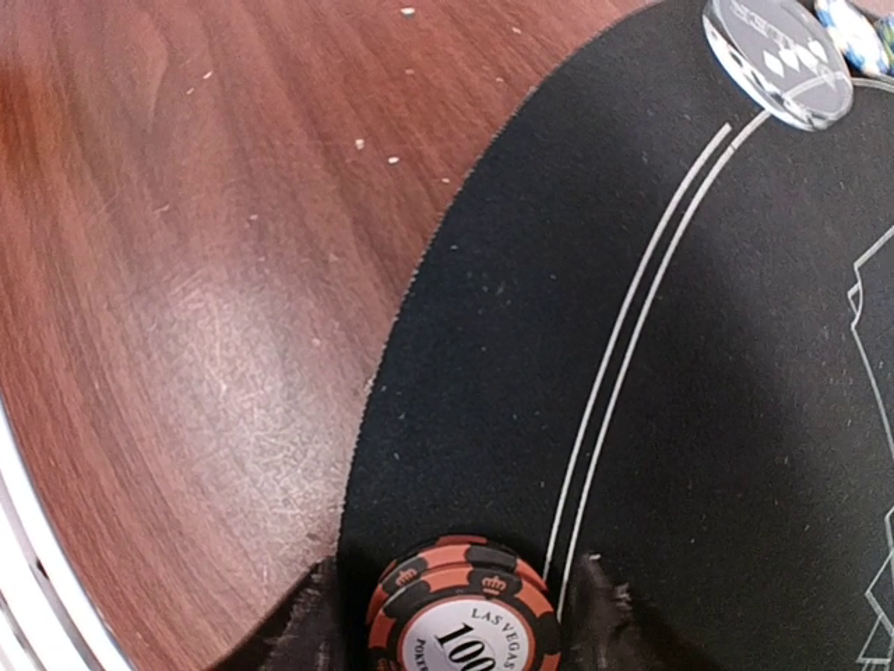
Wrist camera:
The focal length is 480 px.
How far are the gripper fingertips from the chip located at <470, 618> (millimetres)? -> 11
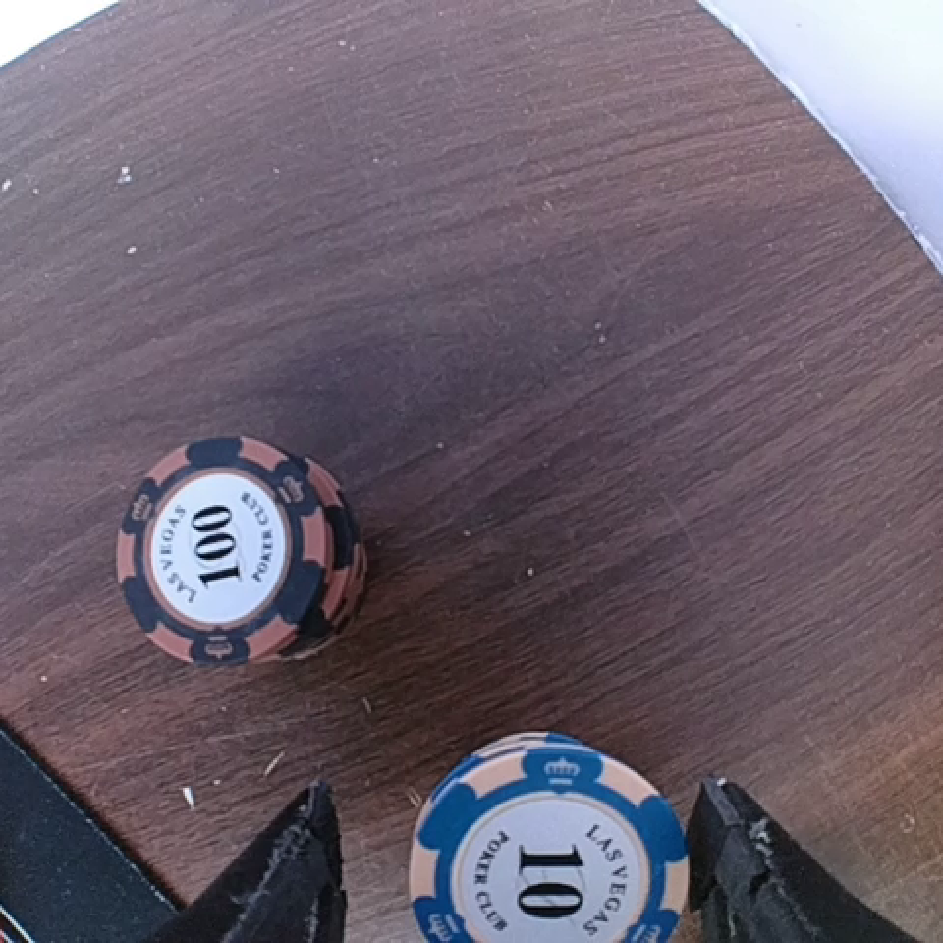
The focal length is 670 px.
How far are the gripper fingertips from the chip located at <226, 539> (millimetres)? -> 66
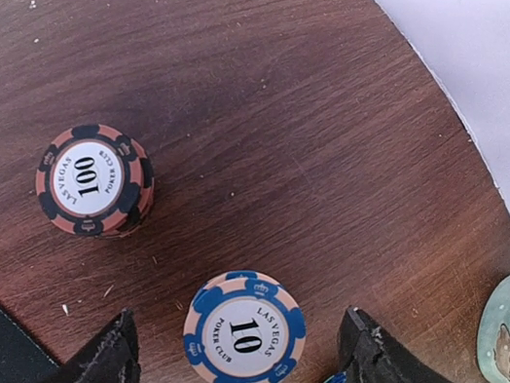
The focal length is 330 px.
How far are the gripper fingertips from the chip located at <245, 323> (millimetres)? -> 12
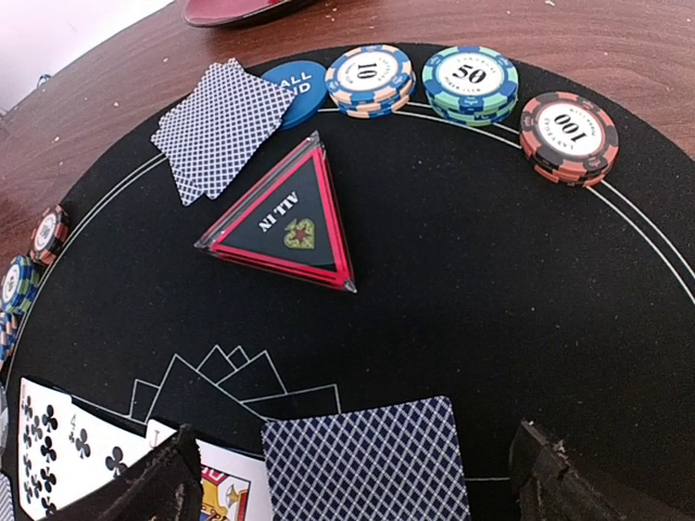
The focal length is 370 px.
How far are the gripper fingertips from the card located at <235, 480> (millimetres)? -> 51
